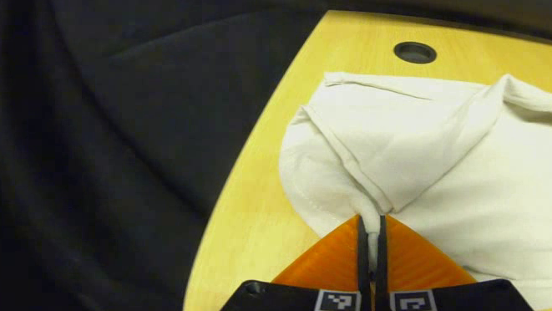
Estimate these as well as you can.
Prompt: how far away is the point at (258, 206) from the camera in this shot
Measure in cm.
Response: 17.6 centimeters

Prompt: From the camera, how far is the point at (381, 203)? Measure in cm.
Response: 14.8 centimeters

Prompt: What's the range from the camera to the point at (254, 257)? Measure in cm.
Response: 15.5 centimeters

Prompt: What's the depth of the point at (494, 9) in this frame? Measure in cm.
Response: 21.3 centimeters

Prompt: camera distance: the point at (269, 181) less than the point at (426, 262)? Yes or no?
Response: no

Prompt: Tell me the distance from the viewpoint to the point at (472, 286). Measure in cm.
Response: 6.1 centimeters

Prompt: How far is the point at (381, 203) located from the point at (472, 286)? Measure in cm.
Response: 8.9 centimeters

